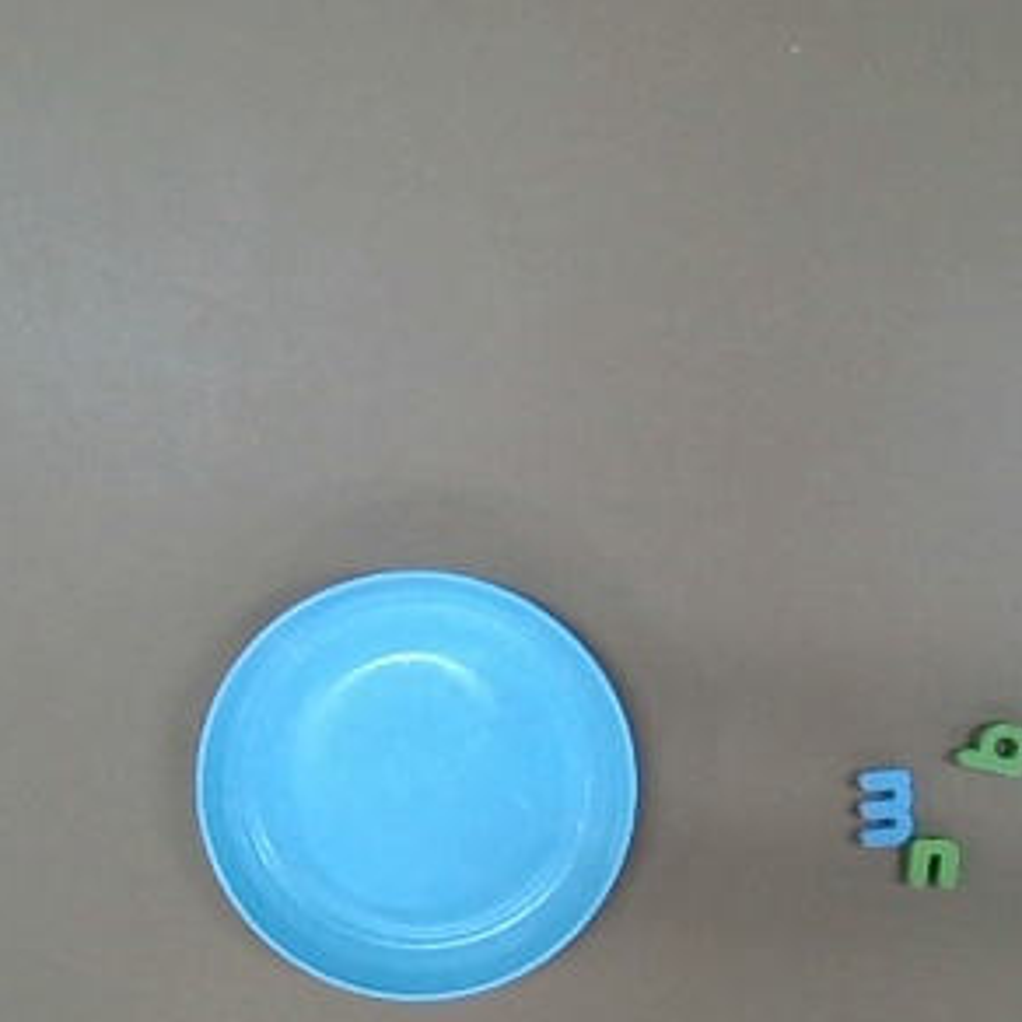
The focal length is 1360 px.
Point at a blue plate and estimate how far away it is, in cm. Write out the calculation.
Pixel: (414, 743)
Edges: (197, 785), (635, 785)
Apparent size = 635 − 197 = 438 px
Real size ≈ 19.9 cm
Depth = focal length × real size / apparent size = 1360 × 19.9 / 438 = 61.8 cm
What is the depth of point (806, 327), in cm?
62.3
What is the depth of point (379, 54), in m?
0.60
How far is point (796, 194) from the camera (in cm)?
61.6
